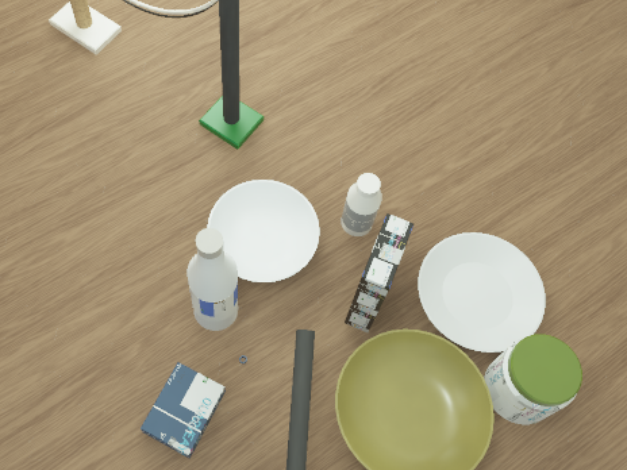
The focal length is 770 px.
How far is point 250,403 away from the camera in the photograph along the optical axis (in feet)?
3.271

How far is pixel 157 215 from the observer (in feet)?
3.578

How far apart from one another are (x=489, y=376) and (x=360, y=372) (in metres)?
0.160

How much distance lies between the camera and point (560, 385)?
93.0 cm

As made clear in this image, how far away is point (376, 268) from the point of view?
0.899 m

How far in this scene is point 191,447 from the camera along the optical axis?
0.942 metres

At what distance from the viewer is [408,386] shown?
1.020 meters

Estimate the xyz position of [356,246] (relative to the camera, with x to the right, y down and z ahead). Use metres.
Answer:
(0.058, 0.015, 1.097)

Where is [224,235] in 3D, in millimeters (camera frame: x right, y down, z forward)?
(-124, 1, 1074)

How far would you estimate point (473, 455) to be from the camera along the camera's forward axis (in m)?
0.964

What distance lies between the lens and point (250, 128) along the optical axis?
1144 millimetres

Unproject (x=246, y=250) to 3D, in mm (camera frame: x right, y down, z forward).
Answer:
(-94, 21, 1076)

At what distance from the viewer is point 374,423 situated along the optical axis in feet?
3.271

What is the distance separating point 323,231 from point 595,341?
0.384 meters
